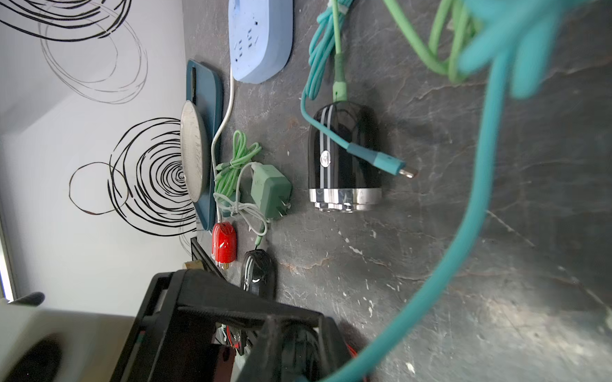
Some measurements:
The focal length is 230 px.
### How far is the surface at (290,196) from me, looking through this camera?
approx. 0.254 m

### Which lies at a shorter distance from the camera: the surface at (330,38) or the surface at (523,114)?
the surface at (523,114)

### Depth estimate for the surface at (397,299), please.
approx. 0.159 m

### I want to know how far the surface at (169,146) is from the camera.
approx. 0.644 m

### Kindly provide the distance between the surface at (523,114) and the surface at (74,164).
approx. 0.772 m

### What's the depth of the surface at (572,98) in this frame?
approx. 0.093 m

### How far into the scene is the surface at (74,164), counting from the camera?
approx. 0.533 m

